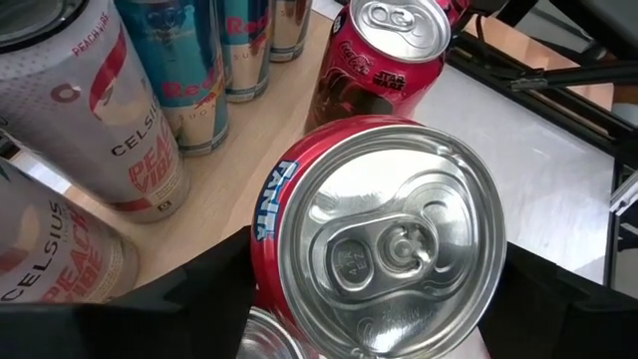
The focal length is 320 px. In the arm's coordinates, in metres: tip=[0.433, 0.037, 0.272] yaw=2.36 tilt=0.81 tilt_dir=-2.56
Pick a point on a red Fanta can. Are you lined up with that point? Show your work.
Red Fanta can: pixel (394, 250)
Spot straight below the gripper: (351, 238)
Error right in the picture ≈ -0.001 m
Error up in the picture ≈ -0.012 m
Picture right, in the arm's axes = (cos(yaw), sin(yaw)) = (cos(2.36), sin(2.36)) = (-0.710, 0.704)
Picture up, in the arm's axes = (-sin(yaw), cos(yaw)) = (-0.704, -0.710)
Move = error right * picture right + error up * picture up = -0.001 * (-0.710, 0.704) + (-0.012) * (-0.704, -0.710) = (0.009, 0.008) m
Target = tip + move = (0.433, 0.037) + (0.009, 0.008) = (0.442, 0.045) m
Distance to move = sqrt(0.009^2 + 0.008^2) = 0.012 m
Lined up (within 0.02 m)? 0.012 < 0.02, so yes
